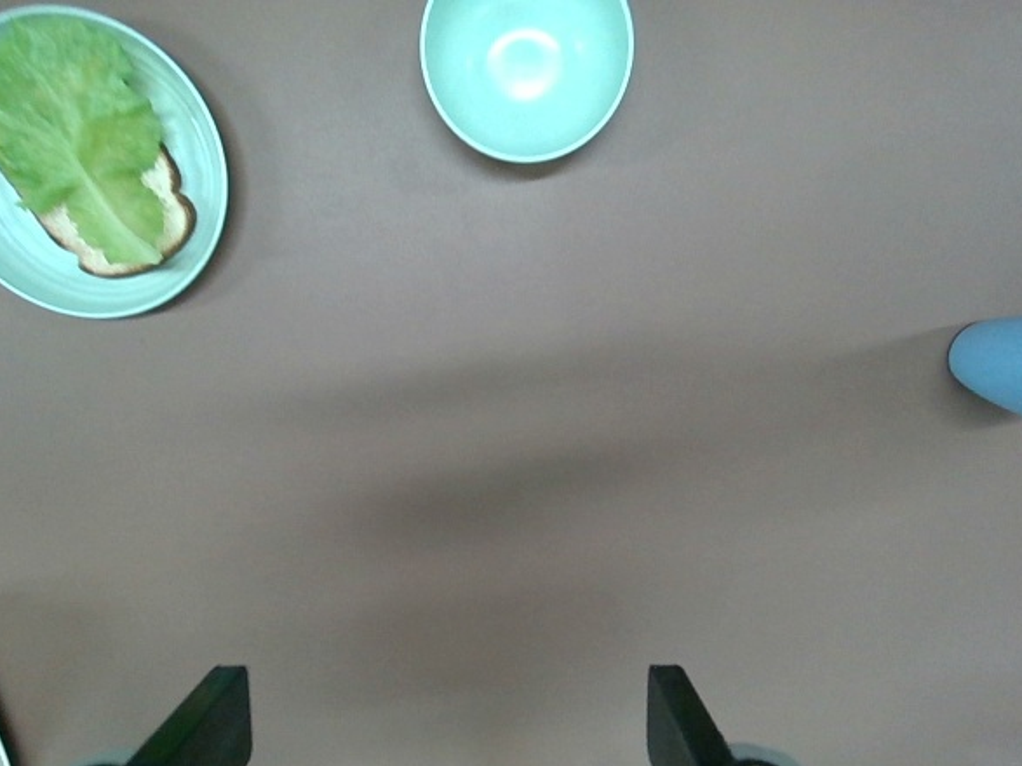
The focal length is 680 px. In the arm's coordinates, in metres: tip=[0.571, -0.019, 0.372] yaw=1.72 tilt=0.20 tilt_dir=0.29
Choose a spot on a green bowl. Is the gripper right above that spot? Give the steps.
Green bowl: at (528, 77)
Going straight down, the gripper lands at: (465, 368)
Gap right in the picture ~ 0.050 m
Gap up in the picture ~ 0.208 m
Picture right, in the arm's axes = (cos(yaw), sin(yaw)) = (cos(1.72), sin(1.72)) = (-0.149, 0.989)
Picture up, in the arm's axes = (-sin(yaw), cos(yaw)) = (-0.989, -0.149)
Move = gap right * picture right + gap up * picture up = 0.050 * (-0.149, 0.989) + 0.208 * (-0.989, -0.149) = (-0.213, 0.018) m
Goal = tip + move = (0.571, -0.019) + (-0.213, 0.018) = (0.358, -0.001) m
Length of the move = sqrt((-0.213)**2 + 0.018**2) = 0.214 m
Lined up (within 0.02 m)? 0.214 >= 0.02, so no
